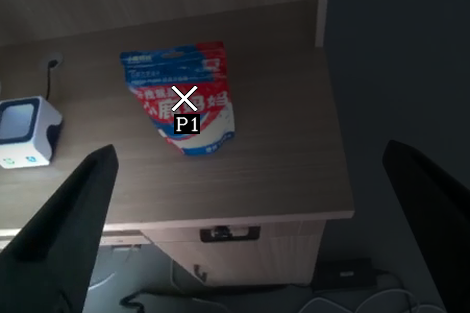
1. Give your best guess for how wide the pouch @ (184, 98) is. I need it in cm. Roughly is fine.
About 13 centimeters, judging by the image.
